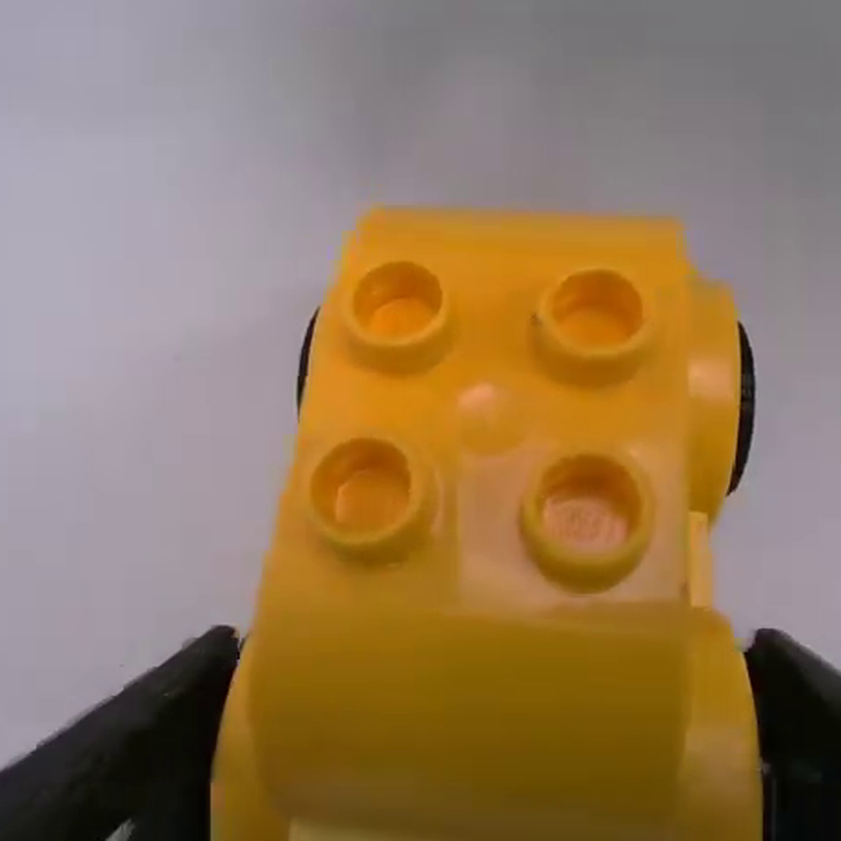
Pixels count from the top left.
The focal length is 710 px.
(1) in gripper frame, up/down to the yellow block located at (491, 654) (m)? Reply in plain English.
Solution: In the gripper's frame, the yellow block sits relative to its pointing line, up or down, at 0.030 meters up.
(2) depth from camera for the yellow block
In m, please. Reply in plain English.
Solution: The camera sees the yellow block at a depth of 0.057 meters.
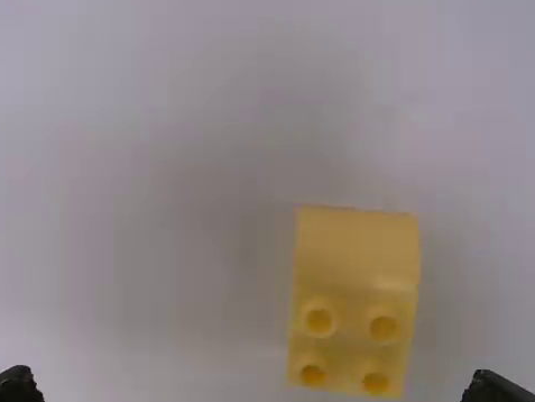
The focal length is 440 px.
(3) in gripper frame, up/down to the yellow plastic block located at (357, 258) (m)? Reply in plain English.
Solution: In the gripper's frame, the yellow plastic block located at (357, 258) sits relative to its pointing line, up or down, at 0.022 meters up.
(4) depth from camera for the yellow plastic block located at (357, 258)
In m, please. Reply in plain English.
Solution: The camera sees the yellow plastic block located at (357, 258) at a depth of 0.104 meters.
